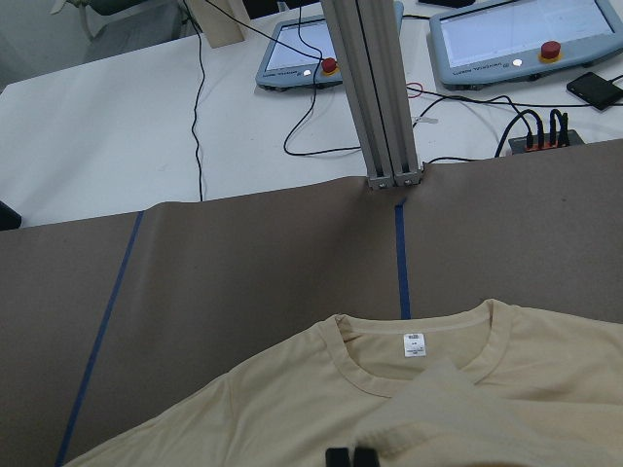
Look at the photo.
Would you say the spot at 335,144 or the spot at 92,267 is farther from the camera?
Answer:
spot at 335,144
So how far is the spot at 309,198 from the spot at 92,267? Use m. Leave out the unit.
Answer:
0.340
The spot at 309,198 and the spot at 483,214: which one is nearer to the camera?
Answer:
spot at 483,214
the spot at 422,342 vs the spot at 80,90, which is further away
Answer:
spot at 80,90
